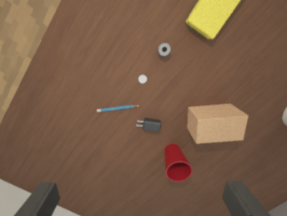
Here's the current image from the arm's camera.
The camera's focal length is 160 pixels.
Question: I want to know how far the cup located at (x=177, y=168) is from the gear located at (x=160, y=47). Measure in mm. Digits only.
Answer: 315

Question: I want to know how far the plug located at (x=150, y=125) is from the coin located at (x=143, y=79). Measure in mm. Digits only.
Answer: 118

Question: I want to know how far the spot at (x=60, y=24) is from the box located at (x=216, y=123). Measure in mm. Digits only.
Answer: 399

Question: I want to know how far the spot at (x=50, y=115) is from the spot at (x=204, y=137). Measure in mm. Digits only.
Answer: 396

